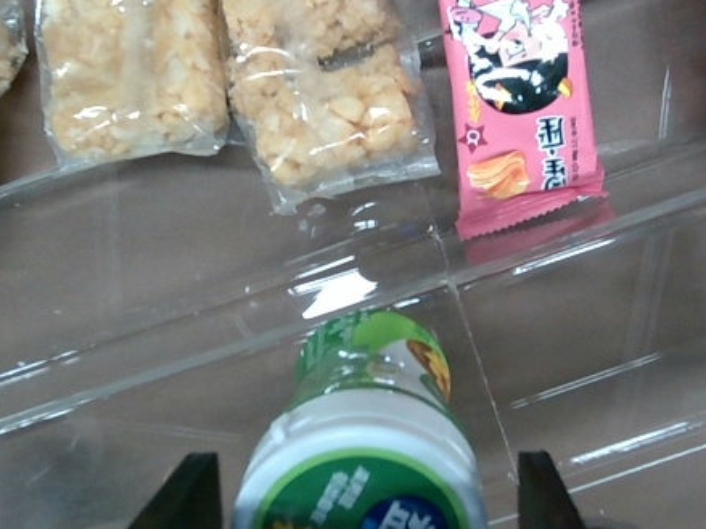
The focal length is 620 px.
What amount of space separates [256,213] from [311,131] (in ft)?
0.23

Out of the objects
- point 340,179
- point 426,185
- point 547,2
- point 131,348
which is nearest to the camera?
point 547,2

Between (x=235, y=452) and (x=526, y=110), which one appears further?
(x=235, y=452)

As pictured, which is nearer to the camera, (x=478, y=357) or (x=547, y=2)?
(x=547, y=2)

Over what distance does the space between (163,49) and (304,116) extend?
0.203ft

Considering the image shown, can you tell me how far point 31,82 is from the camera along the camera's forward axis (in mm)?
281

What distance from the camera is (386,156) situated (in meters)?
0.23

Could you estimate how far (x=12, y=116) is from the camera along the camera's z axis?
0.28 meters

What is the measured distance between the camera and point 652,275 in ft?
0.92

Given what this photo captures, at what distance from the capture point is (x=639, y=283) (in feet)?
0.92

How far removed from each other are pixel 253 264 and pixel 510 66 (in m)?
0.15

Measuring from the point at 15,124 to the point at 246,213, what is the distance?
0.351ft

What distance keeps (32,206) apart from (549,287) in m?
0.24

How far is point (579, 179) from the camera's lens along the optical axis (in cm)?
22.1

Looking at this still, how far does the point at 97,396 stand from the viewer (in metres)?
0.31

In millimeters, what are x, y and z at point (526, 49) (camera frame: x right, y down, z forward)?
(59, -74, 205)

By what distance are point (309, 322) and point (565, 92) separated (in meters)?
0.15

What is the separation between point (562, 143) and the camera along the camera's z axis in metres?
0.21

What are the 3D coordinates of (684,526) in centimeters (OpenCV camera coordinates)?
(17.2, 13.7, 30.7)

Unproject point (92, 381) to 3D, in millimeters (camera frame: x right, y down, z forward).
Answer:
(-124, 56, 309)

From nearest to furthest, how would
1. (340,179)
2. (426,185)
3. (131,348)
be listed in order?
1. (340,179)
2. (426,185)
3. (131,348)

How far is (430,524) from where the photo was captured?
5.01 inches

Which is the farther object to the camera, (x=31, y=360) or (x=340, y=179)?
(x=31, y=360)
